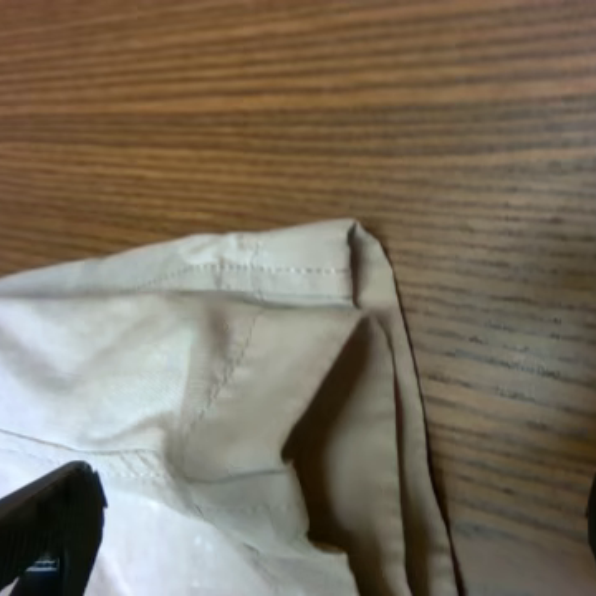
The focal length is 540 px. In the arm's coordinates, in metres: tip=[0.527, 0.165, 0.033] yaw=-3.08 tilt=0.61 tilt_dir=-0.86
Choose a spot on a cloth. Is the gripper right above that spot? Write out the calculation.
Cloth: pixel (285, 514)
Spot straight below the gripper: (409, 445)
Gap right in the picture ≈ -0.024 m
Gap up in the picture ≈ -0.014 m
Picture right, in the arm's axes = (cos(yaw), sin(yaw)) = (cos(-3.08), sin(-3.08)) = (-0.998, -0.062)
Picture up, in the arm's axes = (-sin(yaw), cos(yaw)) = (0.062, -0.998)
Move = gap right · picture right + gap up · picture up = -0.024 · (-0.998, -0.062) + (-0.014) · (0.062, -0.998) = (0.023, 0.015) m
New position = tip + move = (0.527, 0.165) + (0.023, 0.015) = (0.550, 0.180) m
Distance to move = √(0.023² + 0.015²) = 0.027 m
Lined up (within 0.02 m)? 0.027 ≥ 0.02, so no
